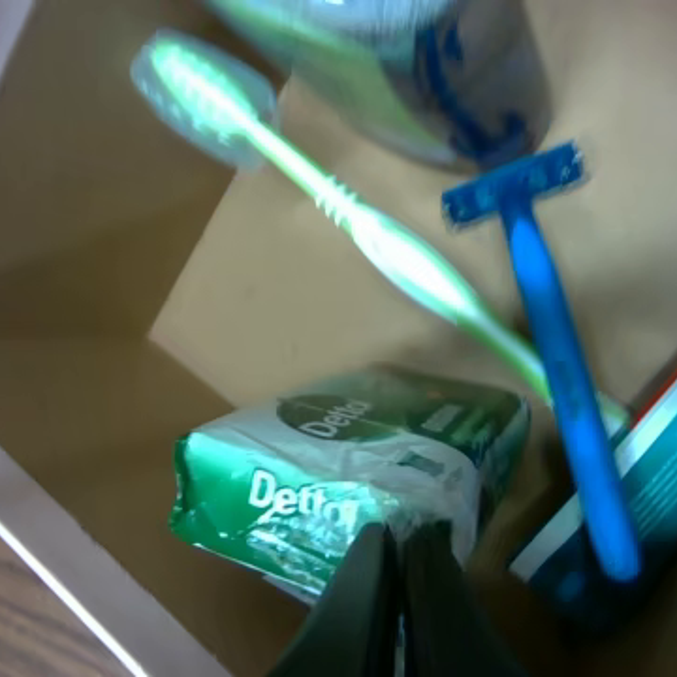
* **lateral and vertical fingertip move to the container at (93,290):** Left 0.095 m; up 0.004 m.
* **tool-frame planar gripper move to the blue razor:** Right 0.032 m; up 0.035 m.
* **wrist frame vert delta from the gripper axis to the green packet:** Up 0.005 m.
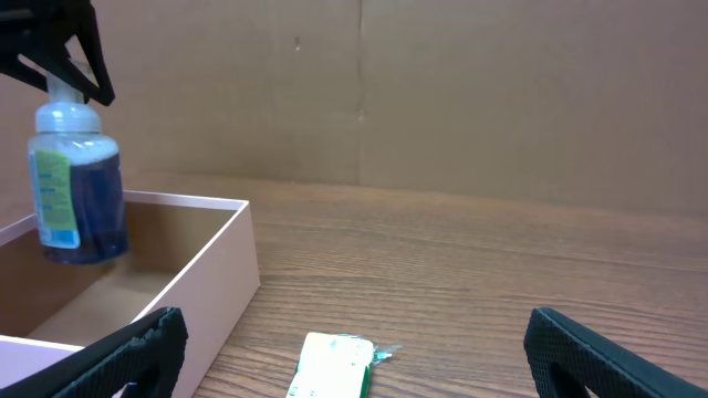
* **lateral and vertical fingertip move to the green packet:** Left 0.009 m; down 0.160 m.
